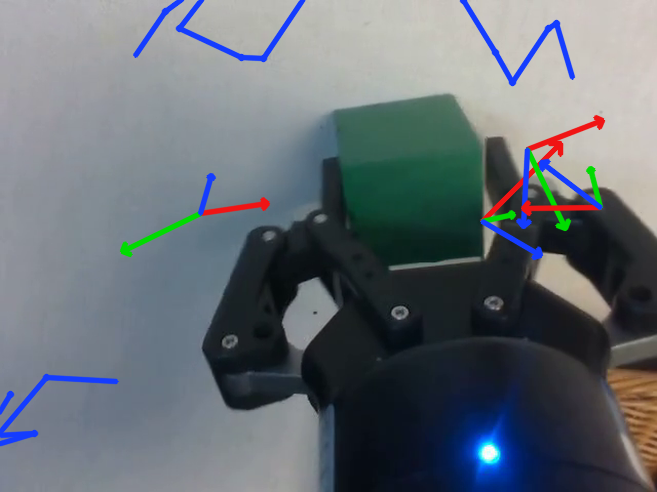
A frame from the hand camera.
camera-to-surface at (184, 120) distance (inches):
10
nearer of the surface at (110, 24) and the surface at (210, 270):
surface at (110, 24)
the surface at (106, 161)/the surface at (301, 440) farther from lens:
surface at (301, 440)
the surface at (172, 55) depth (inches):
9
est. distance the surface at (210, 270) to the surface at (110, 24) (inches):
5
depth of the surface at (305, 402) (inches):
14
